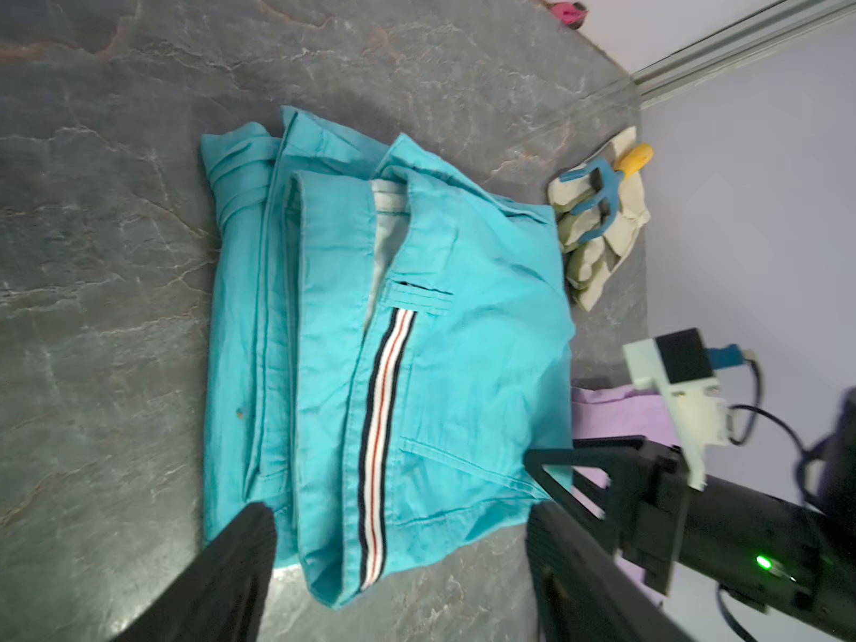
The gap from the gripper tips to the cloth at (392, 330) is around 119 mm.
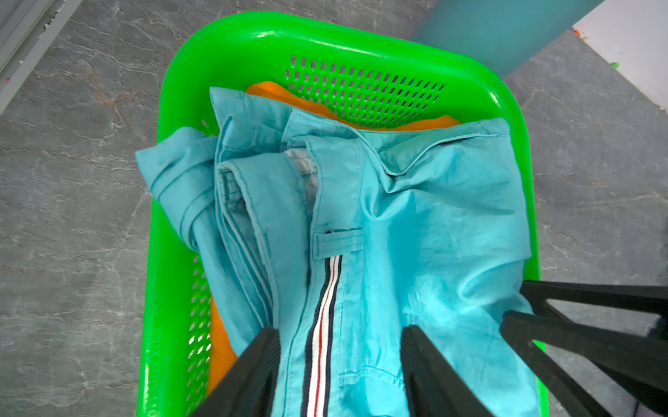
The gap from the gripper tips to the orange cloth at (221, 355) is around 102 mm.
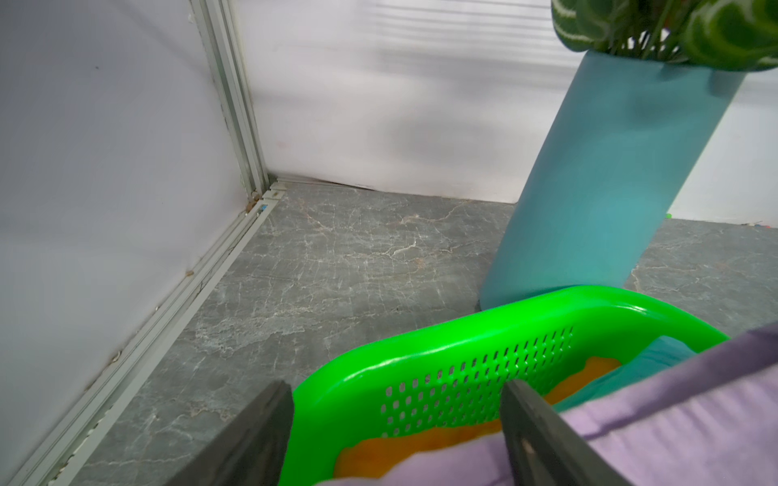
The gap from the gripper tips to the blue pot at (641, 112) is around 172 mm.
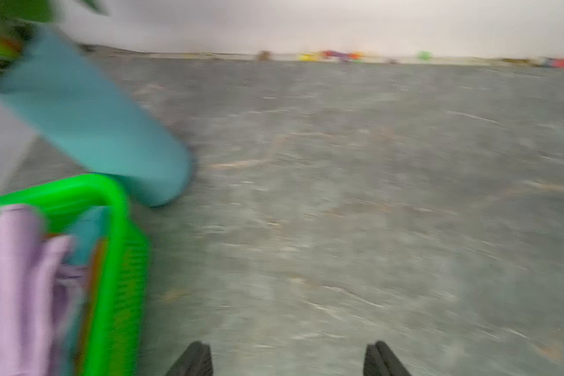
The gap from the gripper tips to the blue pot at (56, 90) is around 294 mm.
